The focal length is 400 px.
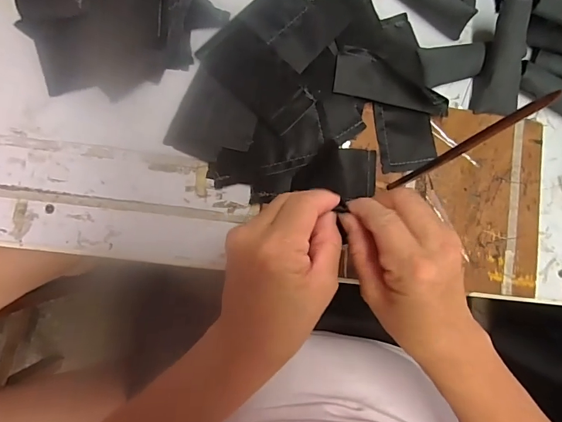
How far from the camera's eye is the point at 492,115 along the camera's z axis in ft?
1.237

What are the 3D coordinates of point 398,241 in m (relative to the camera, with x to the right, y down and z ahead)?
(0.067, 0.017, 0.222)

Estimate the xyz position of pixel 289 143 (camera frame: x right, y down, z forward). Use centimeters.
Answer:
(0.9, -6.2, 36.2)

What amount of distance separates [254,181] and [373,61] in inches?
6.45

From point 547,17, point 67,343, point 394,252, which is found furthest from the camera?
point 67,343

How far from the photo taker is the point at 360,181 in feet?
1.216

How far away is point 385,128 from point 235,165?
0.484 ft

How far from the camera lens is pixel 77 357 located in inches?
47.11

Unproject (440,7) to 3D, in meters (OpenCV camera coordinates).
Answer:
(0.166, -0.212, 0.386)

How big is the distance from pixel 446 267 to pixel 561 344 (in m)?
0.708

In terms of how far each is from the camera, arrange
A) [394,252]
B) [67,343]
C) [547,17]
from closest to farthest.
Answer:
[394,252]
[547,17]
[67,343]

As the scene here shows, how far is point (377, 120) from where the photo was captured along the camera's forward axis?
14.71 inches

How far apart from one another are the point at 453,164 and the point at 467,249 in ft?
0.274

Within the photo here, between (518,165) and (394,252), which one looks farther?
(518,165)

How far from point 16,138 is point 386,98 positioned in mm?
343

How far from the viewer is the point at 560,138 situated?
1.274 ft

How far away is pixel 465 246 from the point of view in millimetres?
371

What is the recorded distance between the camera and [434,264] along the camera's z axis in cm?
21.3

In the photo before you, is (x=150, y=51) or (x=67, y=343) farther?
(x=67, y=343)

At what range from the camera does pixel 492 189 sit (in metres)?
0.375

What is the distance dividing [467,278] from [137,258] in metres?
0.307

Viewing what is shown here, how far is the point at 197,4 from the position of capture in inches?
14.90

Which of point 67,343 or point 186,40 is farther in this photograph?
point 67,343
